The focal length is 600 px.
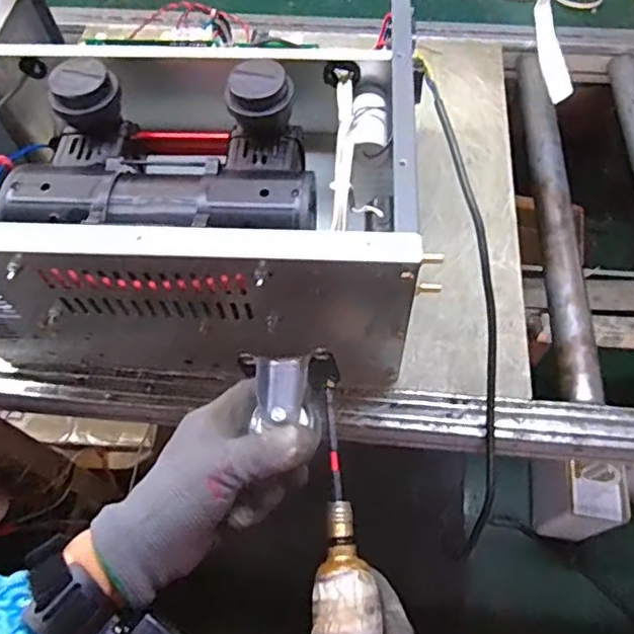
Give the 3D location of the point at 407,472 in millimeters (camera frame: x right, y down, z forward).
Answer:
(200, 321, 1359)

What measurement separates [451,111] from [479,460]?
798mm

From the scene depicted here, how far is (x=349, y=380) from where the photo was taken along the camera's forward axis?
2.248ft

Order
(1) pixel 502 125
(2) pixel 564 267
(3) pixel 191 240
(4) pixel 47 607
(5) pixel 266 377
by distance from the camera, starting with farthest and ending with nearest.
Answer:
(1) pixel 502 125
(2) pixel 564 267
(3) pixel 191 240
(5) pixel 266 377
(4) pixel 47 607

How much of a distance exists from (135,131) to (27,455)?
607 mm

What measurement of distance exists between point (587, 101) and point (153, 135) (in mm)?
1570

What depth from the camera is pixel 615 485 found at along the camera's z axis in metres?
1.129

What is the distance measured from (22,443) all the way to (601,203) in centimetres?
161.0

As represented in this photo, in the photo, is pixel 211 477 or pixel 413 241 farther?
pixel 413 241

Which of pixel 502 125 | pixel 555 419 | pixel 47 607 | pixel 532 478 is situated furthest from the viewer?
pixel 532 478

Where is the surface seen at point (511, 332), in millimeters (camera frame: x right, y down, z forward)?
(232, 12, 715)

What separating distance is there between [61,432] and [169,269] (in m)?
0.749

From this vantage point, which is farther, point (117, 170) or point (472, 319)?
point (472, 319)

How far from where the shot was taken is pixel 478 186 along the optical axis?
0.822 m

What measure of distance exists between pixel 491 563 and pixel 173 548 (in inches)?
43.81

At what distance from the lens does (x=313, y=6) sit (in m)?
1.010

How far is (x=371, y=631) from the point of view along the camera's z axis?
0.392m

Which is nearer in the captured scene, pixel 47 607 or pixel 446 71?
pixel 47 607

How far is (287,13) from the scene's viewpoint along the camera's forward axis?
39.57 inches

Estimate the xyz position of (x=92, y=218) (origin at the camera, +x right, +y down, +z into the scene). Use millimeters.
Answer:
(-196, -92, 530)

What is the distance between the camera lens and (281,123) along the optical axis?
580mm

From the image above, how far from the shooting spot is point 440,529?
1335 mm

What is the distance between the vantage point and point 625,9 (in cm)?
94.8
